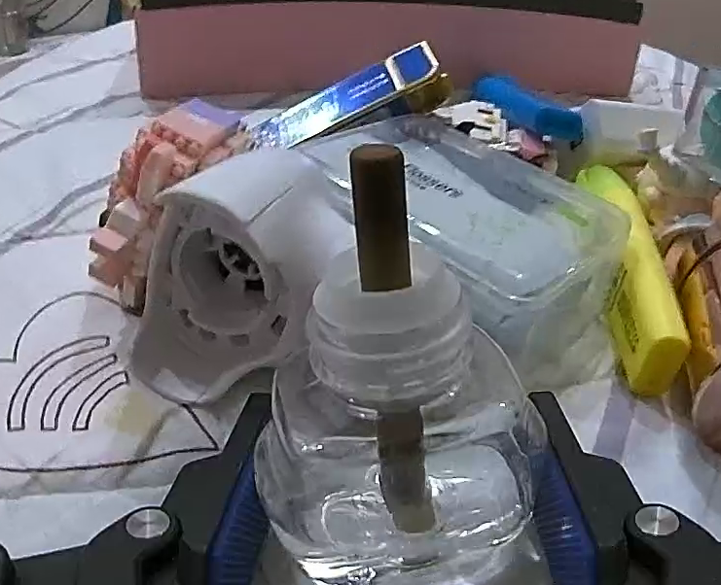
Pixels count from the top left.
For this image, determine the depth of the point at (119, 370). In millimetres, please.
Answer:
about 137 mm
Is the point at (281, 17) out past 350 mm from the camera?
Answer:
no
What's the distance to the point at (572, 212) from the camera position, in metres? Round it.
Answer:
about 0.15 m
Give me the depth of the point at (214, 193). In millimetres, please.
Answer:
about 114 mm
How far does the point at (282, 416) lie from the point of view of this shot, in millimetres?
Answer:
about 97 mm
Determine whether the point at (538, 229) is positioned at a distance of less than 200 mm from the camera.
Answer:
yes
